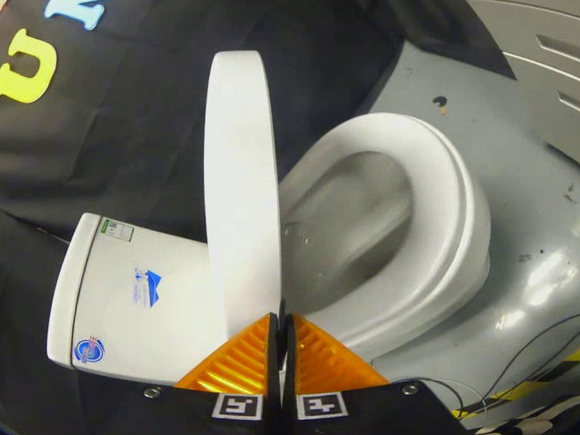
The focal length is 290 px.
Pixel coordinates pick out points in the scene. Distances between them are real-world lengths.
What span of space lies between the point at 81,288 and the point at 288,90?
98.3cm

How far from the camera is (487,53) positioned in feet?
2.02

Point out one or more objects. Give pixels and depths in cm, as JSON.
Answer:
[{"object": "grey floor", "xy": [538, 218], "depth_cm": 42.1}]

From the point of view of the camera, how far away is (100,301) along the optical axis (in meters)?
0.38

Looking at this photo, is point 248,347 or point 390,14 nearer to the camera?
point 248,347

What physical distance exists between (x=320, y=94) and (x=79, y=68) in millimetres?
948

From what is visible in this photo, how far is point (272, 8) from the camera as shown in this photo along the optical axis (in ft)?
2.61

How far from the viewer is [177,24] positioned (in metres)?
0.75

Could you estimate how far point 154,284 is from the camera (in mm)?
458

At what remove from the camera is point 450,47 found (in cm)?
75.4

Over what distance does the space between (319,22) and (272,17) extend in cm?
18.6

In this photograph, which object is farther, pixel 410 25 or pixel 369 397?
pixel 410 25

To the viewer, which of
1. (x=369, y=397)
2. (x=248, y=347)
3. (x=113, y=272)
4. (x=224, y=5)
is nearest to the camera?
(x=369, y=397)

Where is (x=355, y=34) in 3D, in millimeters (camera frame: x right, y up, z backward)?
(265, 825, -925)

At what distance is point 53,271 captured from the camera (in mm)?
896

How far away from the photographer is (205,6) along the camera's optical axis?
73.3 centimetres

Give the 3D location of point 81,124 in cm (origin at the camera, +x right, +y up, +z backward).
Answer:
(-78.1, 38.0, -84.0)

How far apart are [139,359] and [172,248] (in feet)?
0.86
